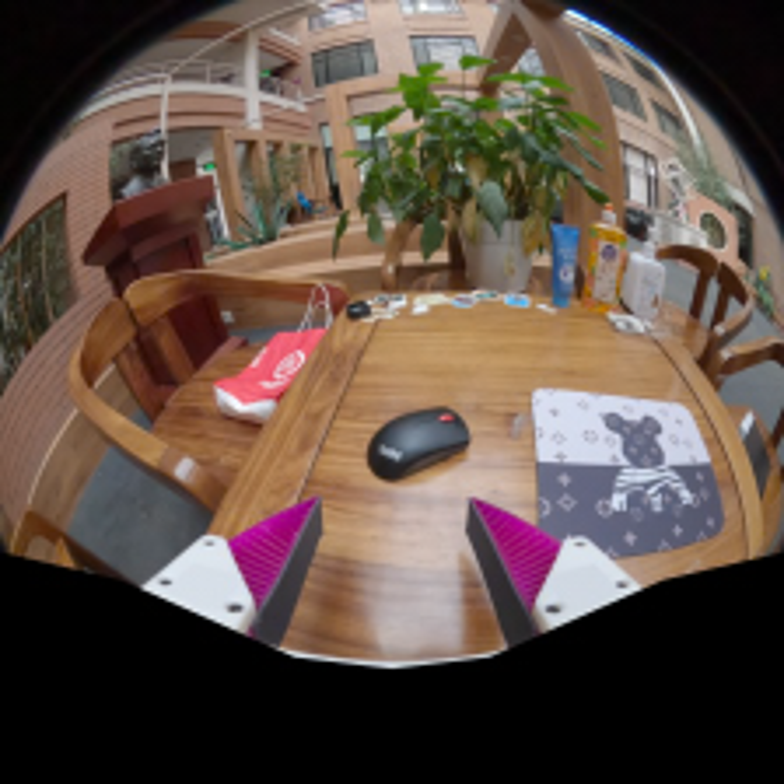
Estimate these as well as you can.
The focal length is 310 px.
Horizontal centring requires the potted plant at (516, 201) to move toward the left.
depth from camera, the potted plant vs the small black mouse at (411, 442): farther
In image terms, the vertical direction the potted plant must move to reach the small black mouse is down.
